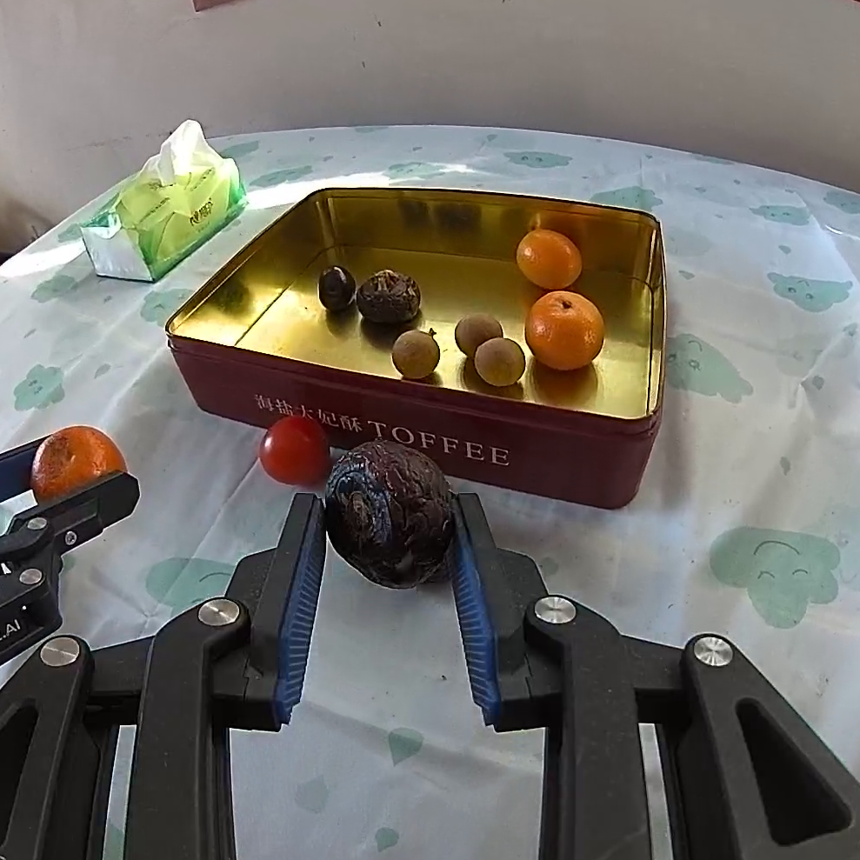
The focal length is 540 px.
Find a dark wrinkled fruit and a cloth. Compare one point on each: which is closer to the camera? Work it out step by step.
Dark wrinkled fruit: at (386, 495), depth ≈ 10.8 cm
Cloth: at (830, 503), depth ≈ 17.3 cm
Depths: 10.8 < 17.3
Answer: dark wrinkled fruit
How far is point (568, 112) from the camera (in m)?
0.61
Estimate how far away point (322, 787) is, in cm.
13.6
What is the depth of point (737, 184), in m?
0.41
